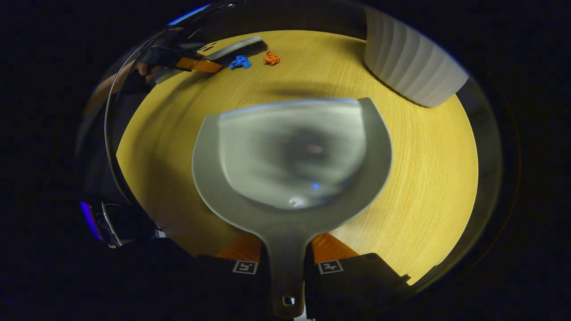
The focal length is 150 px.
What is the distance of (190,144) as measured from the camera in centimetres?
17.8

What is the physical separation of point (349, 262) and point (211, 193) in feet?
0.426

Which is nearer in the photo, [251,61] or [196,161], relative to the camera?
[196,161]

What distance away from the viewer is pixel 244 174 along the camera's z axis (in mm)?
152

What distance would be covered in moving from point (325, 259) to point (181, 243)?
0.720 feet

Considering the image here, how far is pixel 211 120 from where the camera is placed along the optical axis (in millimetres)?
158

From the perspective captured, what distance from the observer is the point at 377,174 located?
0.104 m

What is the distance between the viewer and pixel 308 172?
0.141 m

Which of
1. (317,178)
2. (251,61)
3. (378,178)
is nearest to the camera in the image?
(378,178)

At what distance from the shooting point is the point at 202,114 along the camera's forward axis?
7.45 inches

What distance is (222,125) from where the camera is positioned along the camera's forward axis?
6.62 inches

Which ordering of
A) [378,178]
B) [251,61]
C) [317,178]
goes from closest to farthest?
[378,178], [317,178], [251,61]

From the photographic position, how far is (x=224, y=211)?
0.111 m

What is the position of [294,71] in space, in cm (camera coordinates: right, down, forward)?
(1.3, -16.7, 18.2)

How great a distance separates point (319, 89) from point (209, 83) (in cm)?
21.6

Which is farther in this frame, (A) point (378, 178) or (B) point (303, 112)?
(B) point (303, 112)

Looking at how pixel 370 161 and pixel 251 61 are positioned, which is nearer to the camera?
pixel 370 161

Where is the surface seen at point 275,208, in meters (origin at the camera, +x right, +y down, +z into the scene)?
(-0.011, 0.050, 0.136)

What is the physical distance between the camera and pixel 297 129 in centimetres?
15.2

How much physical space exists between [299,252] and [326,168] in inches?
3.60

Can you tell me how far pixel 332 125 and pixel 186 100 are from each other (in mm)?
286

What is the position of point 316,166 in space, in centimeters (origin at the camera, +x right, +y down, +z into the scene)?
(3.0, 0.3, 14.1)

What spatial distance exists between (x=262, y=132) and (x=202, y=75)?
10.73 inches
